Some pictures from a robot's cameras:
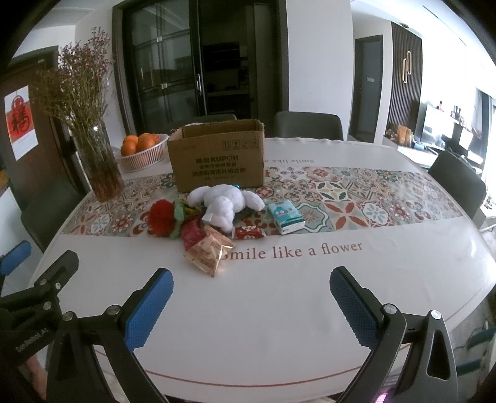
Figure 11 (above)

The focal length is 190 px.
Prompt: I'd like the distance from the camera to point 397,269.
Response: roughly 27.7 cm

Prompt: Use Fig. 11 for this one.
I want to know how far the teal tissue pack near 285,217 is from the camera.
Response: roughly 36.4 cm

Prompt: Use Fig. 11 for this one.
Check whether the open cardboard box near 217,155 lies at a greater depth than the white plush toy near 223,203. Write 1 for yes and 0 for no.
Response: 1

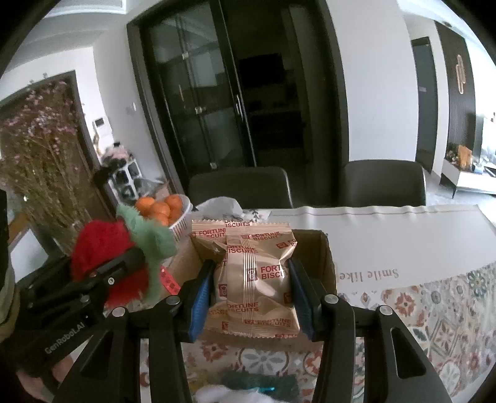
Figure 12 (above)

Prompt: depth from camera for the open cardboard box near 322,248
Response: roughly 26.7 cm

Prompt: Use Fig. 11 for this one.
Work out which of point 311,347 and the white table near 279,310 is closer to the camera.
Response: point 311,347

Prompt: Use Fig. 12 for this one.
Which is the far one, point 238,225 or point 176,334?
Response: point 238,225

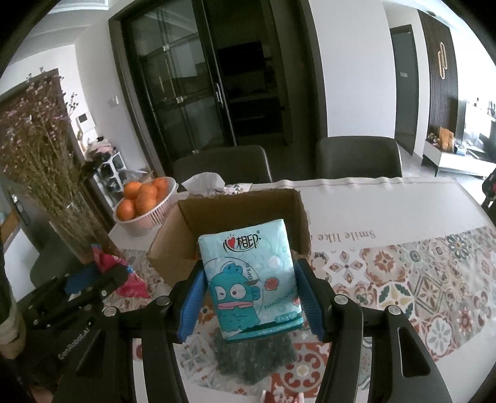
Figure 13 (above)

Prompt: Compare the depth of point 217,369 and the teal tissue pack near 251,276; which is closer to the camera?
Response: the teal tissue pack near 251,276

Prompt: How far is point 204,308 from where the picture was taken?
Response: roughly 33.0 cm

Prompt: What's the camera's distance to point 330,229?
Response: roughly 42.8 cm

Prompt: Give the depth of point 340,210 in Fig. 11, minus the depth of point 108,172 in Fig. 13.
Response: -101.6 cm

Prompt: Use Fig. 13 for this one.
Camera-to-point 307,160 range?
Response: roughly 161.3 cm

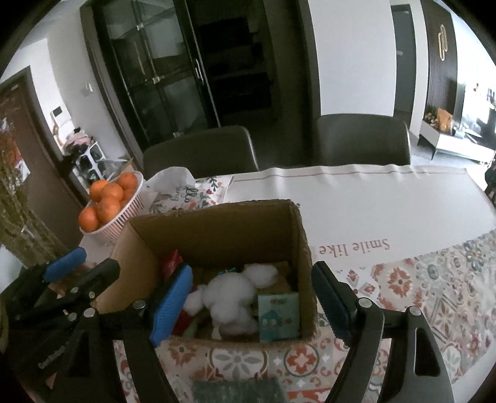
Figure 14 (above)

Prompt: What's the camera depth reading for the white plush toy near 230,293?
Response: roughly 21.9 cm

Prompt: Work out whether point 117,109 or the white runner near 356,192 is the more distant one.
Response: point 117,109

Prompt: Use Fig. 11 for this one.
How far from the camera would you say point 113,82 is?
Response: roughly 112.3 cm

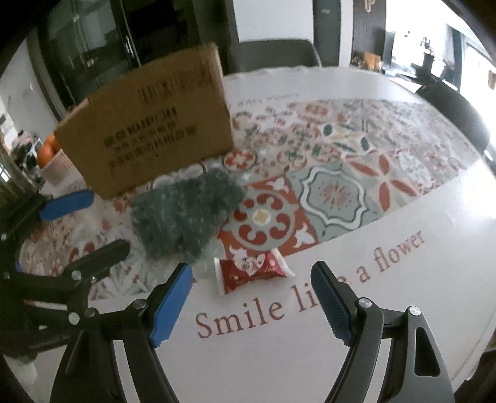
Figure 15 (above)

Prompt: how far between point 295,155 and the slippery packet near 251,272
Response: roughly 17.4 cm

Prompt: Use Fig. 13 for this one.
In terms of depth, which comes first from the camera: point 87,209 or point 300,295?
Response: point 300,295

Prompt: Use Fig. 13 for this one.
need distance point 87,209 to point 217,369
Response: roughly 45.1 cm

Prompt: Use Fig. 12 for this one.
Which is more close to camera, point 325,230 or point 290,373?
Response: point 290,373

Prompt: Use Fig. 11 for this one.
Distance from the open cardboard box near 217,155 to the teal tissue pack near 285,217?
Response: roughly 21.4 cm

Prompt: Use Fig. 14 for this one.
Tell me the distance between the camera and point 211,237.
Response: roughly 25.0 cm

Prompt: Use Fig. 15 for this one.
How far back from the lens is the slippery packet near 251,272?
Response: roughly 15.5 cm

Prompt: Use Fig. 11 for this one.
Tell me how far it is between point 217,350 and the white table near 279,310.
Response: roughly 10.7 cm

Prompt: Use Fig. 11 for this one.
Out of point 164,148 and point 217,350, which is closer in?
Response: point 217,350

